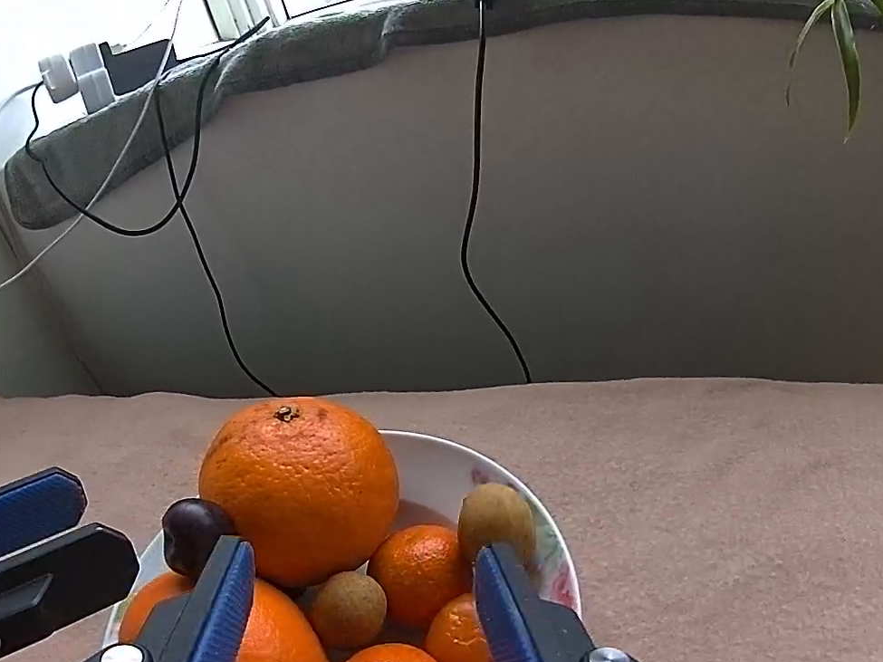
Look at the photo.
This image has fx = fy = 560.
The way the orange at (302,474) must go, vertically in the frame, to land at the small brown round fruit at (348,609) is down.
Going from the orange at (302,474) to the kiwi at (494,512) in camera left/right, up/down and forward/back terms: 6.2 cm to the right, 1.3 cm down and 0.0 cm forward.
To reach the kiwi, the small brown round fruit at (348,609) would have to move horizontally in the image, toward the right.
